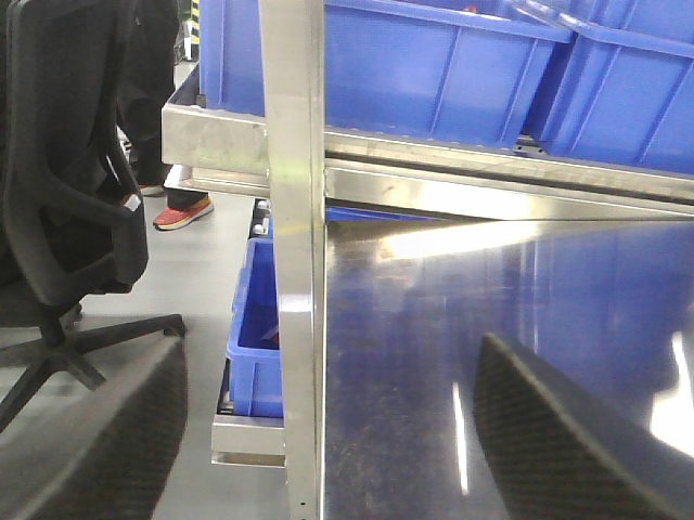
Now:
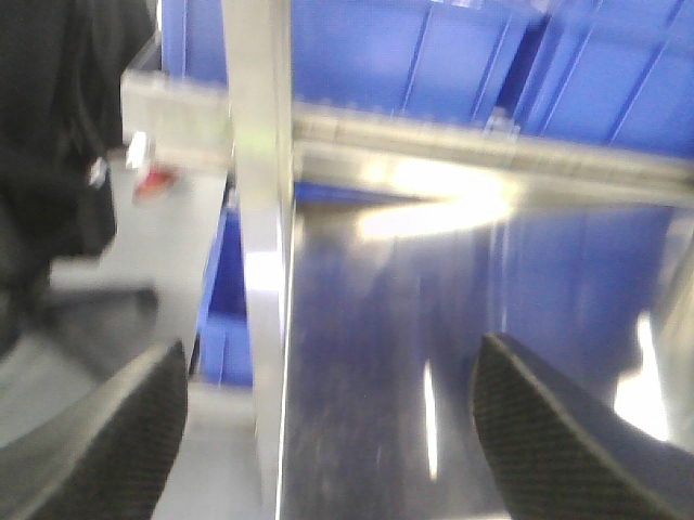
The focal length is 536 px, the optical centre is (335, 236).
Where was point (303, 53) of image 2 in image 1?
[331, 81]
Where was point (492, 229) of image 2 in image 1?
[523, 248]
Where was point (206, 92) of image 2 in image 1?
[242, 118]
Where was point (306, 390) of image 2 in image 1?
[340, 405]
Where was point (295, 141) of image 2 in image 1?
[326, 165]
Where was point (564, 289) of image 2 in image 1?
[600, 307]
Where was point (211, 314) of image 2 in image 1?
[241, 342]
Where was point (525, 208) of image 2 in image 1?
[555, 228]
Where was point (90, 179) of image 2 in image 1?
[124, 209]
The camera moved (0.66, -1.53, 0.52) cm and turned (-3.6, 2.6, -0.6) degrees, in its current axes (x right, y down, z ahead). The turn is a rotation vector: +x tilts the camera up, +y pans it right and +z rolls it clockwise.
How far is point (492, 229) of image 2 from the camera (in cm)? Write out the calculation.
In image 1: (523, 248)
Lens distortion: small
Corrected for the turn = (523, 248) rotated by (3.6, -2.6, 0.6) degrees = (496, 216)
Disparity in y = 216 - 229 = -13 px
Pixels from centre = 216 - 236 = -20 px
Depth = (focal length · move down - pixels from centre · move ahead) / disparity = (536 · (-1.53) - (-20) · 0.52) / (-13) = (-820.08 - (-10.4)) / (-13) = -809.68 / (-13) = 62.3 cm
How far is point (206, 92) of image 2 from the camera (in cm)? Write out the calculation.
In image 1: (242, 118)
Lens distortion: small
Corrected for the turn = (242, 118) rotated by (3.6, -2.6, 0.6) degrees = (216, 80)
Disparity in y = 80 - 92 = -12 px
Pixels from centre = 80 - 236 = -156 px
Depth = (focal length · move down - pixels from centre · move ahead) / disparity = (536 · (-1.53) - (-156) · 0.52) / (-12) = (-820.08 - (-81.12)) / (-12) = -738.96 / (-12) = 61.6 cm
